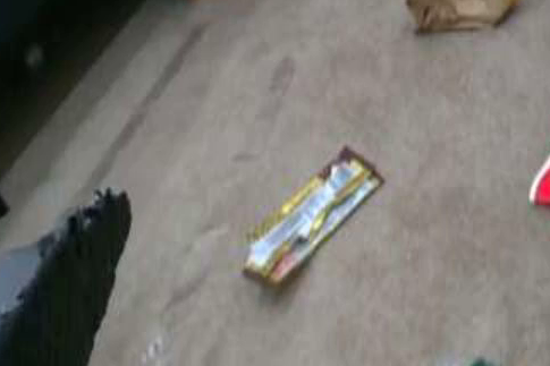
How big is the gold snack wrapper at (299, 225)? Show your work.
True span ≈ 20.0 cm
Edges: (250, 275), (365, 160)
Apparent span = sqrt((365 - 250)^2 + (275 - 160)^2) = 163 px
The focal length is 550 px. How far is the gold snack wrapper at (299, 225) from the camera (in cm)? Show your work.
Depth = focal length * true span / apparent span = 550 * 20.0 / 163 = 67.5 cm
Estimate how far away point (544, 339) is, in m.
0.482
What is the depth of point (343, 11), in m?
1.061
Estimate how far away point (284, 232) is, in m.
0.669
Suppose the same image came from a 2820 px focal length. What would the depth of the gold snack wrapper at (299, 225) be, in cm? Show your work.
Depth = focal length * true span / apparent span = 2820 * 20.0 / 163 = 346.0 cm
